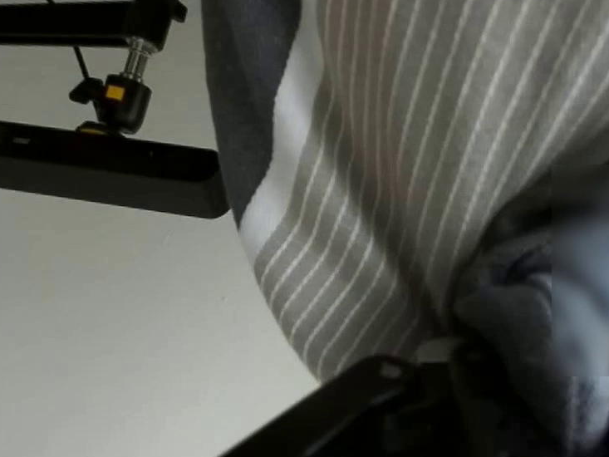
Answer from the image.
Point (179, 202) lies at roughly 15.3 inches from the camera.
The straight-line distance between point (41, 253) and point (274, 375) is 14.5 inches.
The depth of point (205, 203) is 15.1 inches.
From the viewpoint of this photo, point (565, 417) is 3.7 inches away.
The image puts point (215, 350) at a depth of 36.8 inches.
